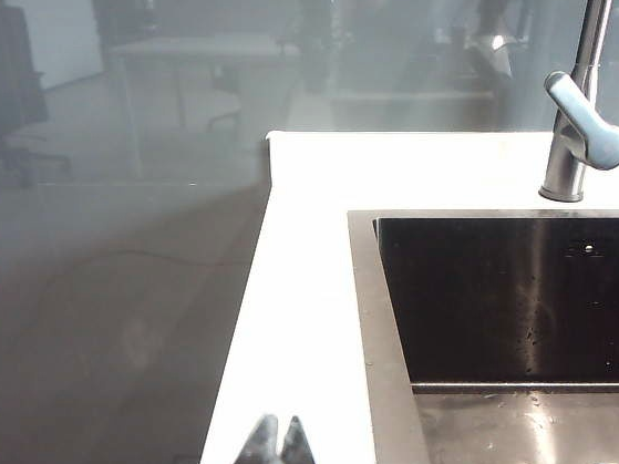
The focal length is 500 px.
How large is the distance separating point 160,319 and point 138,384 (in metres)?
0.12

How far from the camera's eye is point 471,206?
0.53 m

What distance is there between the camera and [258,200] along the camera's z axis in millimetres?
650

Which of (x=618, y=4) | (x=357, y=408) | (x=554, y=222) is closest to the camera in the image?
(x=357, y=408)

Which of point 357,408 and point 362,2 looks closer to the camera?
point 357,408

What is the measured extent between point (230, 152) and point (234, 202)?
6.5cm

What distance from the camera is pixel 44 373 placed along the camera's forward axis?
758 mm

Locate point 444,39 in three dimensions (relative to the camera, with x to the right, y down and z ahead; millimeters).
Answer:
(155, -221, 571)

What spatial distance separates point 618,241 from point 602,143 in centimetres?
10.7

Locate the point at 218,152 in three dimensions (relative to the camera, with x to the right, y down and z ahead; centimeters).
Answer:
(-11.2, -9.8, 62.5)

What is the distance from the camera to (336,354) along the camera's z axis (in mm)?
301

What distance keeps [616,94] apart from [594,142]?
183 millimetres

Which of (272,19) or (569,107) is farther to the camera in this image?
(272,19)

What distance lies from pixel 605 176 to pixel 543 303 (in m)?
0.21

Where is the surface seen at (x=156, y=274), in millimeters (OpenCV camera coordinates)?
(-206, 57, 691)

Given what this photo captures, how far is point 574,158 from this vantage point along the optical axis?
51.9 cm

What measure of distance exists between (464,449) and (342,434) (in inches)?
12.12

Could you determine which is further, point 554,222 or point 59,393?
point 59,393

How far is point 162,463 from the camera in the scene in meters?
0.83

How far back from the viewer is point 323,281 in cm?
38.4

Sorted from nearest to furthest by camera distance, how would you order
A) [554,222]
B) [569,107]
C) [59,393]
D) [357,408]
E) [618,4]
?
[357,408] → [569,107] → [554,222] → [618,4] → [59,393]

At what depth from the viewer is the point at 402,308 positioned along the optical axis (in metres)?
0.53

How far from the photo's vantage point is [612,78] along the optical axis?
58.3cm
